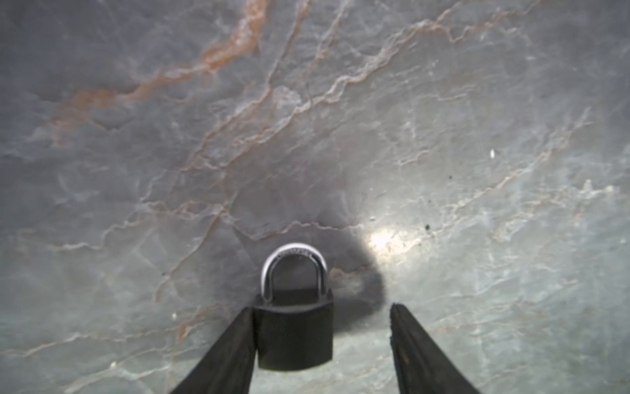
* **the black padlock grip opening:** 3.2 cm
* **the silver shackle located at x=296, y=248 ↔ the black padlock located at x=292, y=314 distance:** 2.3 cm
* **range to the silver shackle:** 9.3 cm
